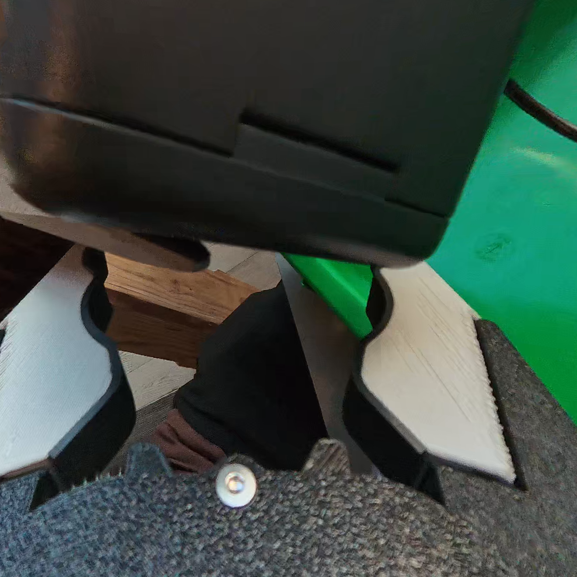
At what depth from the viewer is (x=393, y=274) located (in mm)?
110

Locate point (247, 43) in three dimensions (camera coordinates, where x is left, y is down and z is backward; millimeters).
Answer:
(5, -28, -37)

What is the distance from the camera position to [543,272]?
0.18 meters

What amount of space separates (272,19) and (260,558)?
6.5 centimetres

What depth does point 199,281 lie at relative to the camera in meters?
0.79

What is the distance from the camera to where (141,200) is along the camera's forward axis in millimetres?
39

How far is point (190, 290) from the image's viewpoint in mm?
741

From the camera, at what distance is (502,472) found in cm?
6.6

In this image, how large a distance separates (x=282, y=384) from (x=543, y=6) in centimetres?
33.2

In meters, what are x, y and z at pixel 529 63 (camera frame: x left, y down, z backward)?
(-0.131, -0.127, -0.207)

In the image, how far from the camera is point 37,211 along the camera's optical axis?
72 mm

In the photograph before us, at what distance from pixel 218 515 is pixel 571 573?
0.05 metres

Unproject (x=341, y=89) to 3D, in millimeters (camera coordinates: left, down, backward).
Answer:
(-7, -26, -45)

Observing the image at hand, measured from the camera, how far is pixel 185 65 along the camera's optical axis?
1.37 inches

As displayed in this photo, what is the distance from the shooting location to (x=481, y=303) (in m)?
0.19

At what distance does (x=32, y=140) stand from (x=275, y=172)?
28 mm
